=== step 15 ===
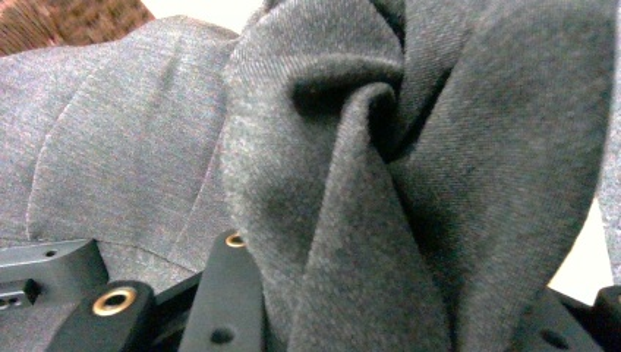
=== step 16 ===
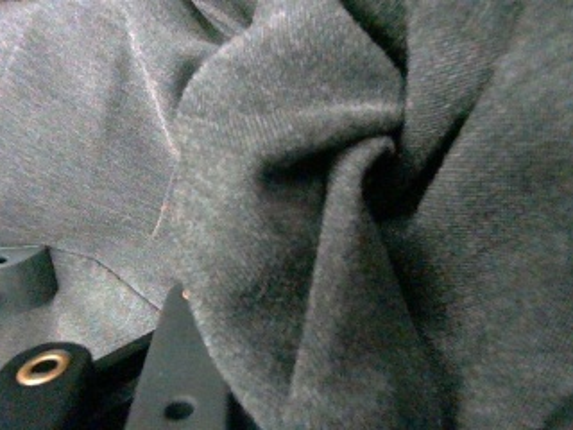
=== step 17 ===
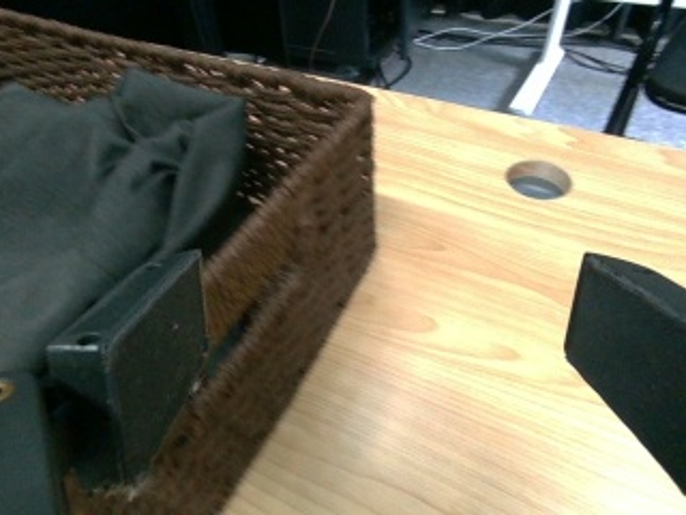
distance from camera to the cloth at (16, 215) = 29.1 cm
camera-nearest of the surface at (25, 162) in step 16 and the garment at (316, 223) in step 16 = the garment at (316, 223) in step 16
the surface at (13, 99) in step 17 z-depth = 31.6 cm
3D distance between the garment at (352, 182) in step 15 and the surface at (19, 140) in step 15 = 11.4 cm
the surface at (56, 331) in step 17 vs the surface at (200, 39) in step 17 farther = the surface at (200, 39) in step 17
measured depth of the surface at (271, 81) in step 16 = 6.7 cm
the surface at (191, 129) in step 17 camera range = 25.7 cm
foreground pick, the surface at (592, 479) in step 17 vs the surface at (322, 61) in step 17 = the surface at (592, 479) in step 17
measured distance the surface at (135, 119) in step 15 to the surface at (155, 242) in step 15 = 4.4 cm
